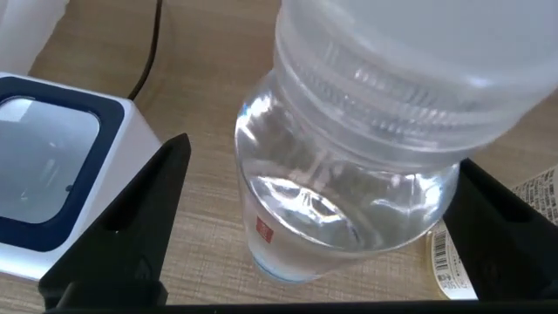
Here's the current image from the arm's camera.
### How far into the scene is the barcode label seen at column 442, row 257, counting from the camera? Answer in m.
About 0.194 metres

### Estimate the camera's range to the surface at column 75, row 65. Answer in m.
About 0.273 metres

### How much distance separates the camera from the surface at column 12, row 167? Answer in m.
About 0.161 metres

